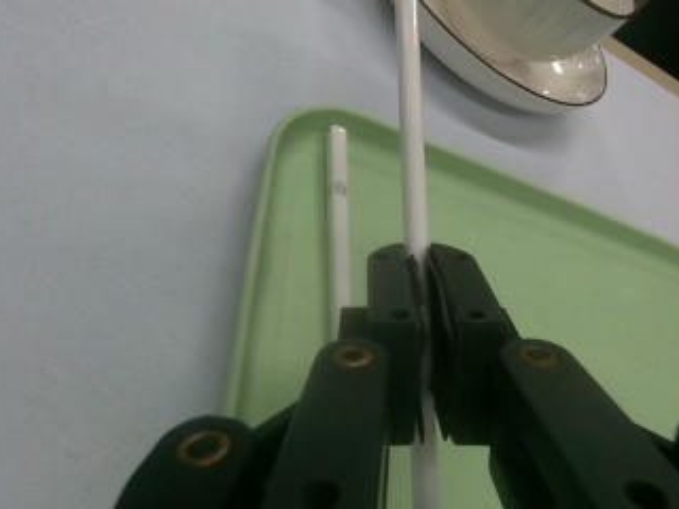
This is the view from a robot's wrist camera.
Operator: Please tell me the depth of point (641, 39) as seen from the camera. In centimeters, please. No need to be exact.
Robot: ~120 cm
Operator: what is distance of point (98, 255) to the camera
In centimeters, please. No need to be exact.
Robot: ~13 cm
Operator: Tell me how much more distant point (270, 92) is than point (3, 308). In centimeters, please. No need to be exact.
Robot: ~7 cm
